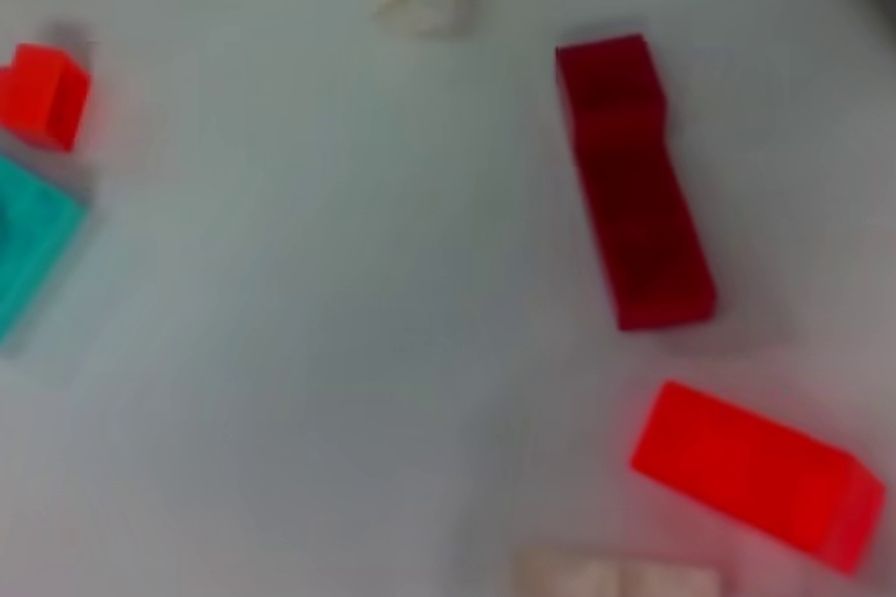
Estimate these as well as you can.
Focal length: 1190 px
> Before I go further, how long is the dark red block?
Roughly 5.1 cm at its longest.
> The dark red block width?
It measures about 1.5 cm.
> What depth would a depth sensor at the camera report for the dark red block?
Its depth is about 20.2 cm.
